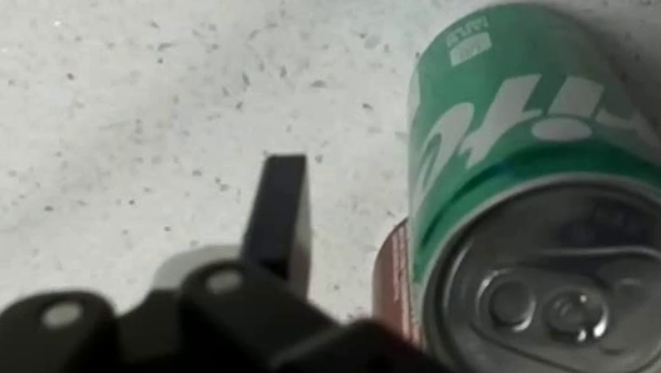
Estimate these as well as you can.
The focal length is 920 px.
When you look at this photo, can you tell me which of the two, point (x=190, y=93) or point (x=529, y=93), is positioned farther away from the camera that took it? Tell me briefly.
Given point (x=190, y=93) and point (x=529, y=93), the farther one from the lens is point (x=190, y=93).
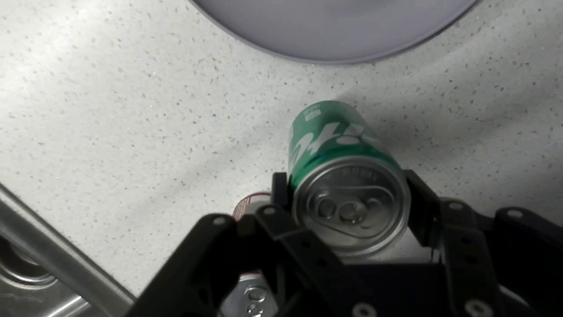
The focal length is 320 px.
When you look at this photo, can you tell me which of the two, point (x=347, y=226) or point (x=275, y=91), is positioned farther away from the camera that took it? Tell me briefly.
Given point (x=347, y=226) and point (x=275, y=91), the farther one from the lens is point (x=275, y=91).
